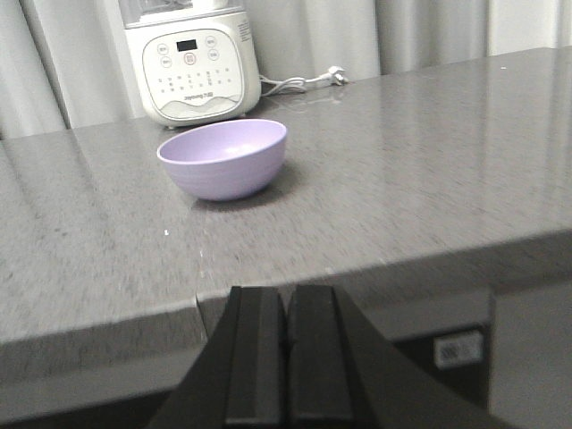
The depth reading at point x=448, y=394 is 2.8 inches.
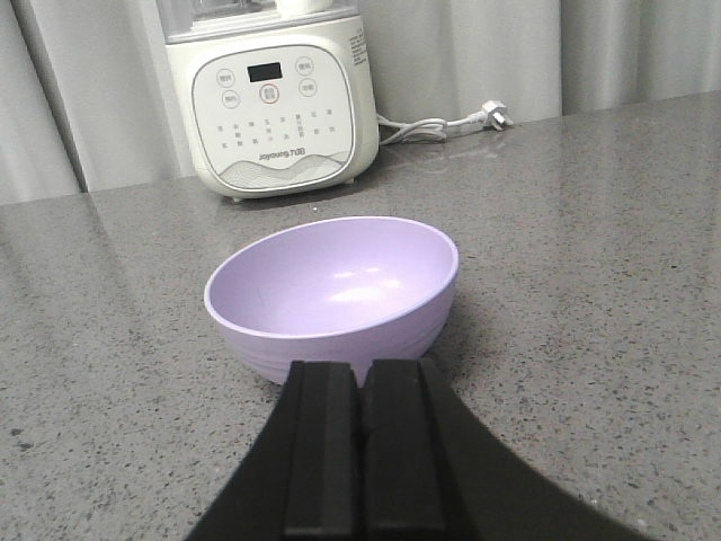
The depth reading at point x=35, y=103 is 27.3 inches.
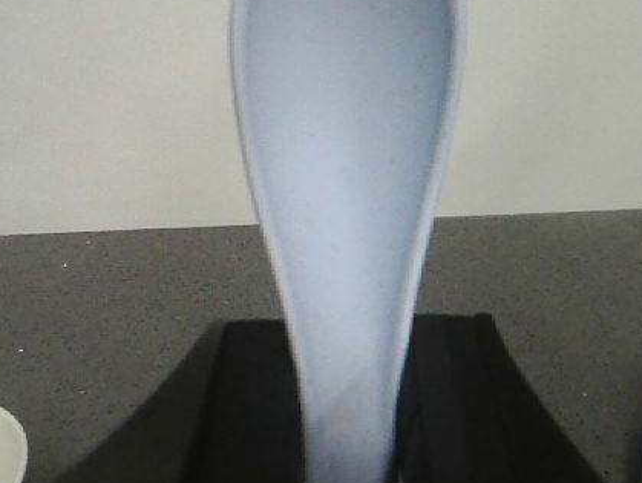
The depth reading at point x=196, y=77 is 25.7 inches.
